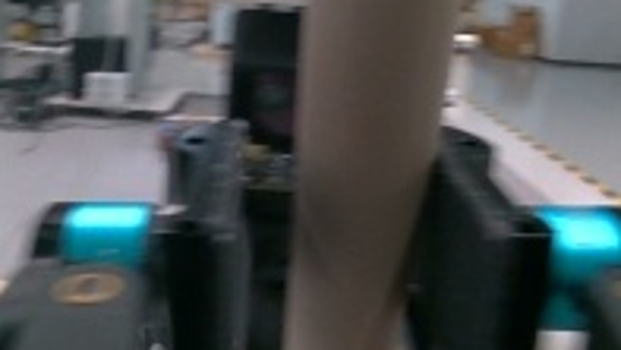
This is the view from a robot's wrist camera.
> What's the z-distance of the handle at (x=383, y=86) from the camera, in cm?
About 8 cm from the camera.
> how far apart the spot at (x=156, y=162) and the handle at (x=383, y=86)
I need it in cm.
~286 cm
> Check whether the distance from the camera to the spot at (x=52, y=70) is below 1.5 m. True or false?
False
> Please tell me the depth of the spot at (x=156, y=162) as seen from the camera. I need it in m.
Its depth is about 2.86 m.
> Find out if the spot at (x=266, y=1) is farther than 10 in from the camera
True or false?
False
